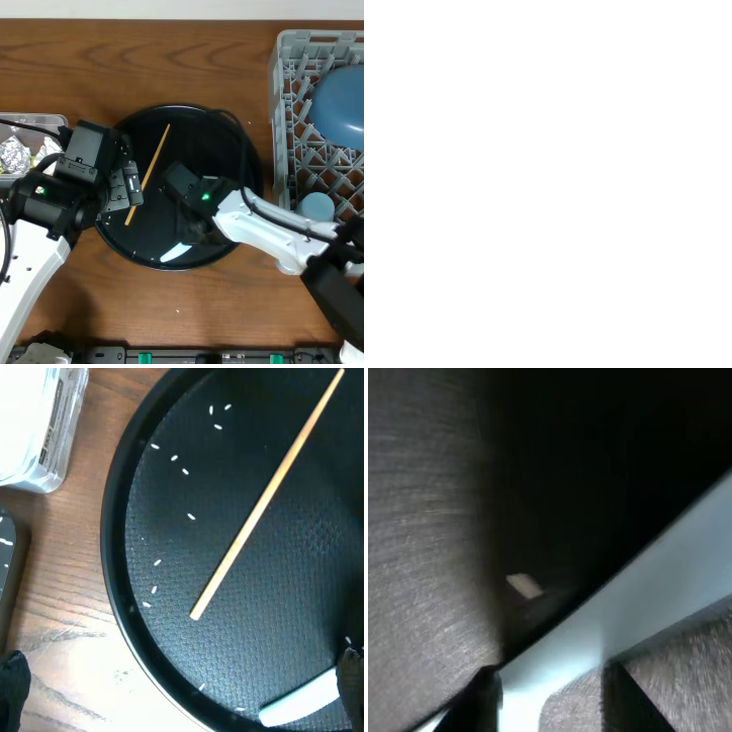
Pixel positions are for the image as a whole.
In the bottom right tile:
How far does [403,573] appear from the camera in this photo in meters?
0.091

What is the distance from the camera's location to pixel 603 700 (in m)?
0.092

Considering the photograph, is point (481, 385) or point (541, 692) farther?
point (541, 692)

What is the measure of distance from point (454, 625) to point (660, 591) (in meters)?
0.046

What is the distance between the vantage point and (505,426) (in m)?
0.076

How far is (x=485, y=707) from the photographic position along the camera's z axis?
74 millimetres

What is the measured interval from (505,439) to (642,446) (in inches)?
0.98

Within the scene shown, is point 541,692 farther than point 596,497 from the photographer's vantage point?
Yes

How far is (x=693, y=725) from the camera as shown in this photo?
96mm

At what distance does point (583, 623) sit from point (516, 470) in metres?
0.037

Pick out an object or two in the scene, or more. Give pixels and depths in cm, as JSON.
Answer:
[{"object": "white plastic spoon", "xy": [711, 561], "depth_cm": 8.7}]

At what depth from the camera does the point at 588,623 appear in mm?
92

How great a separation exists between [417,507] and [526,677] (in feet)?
0.153

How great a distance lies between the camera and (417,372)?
0.243ft

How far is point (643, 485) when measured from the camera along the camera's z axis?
7.6 cm

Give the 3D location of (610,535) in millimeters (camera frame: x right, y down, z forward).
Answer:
(12, -3, 82)

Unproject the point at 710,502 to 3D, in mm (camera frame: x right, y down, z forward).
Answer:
(32, -9, 82)
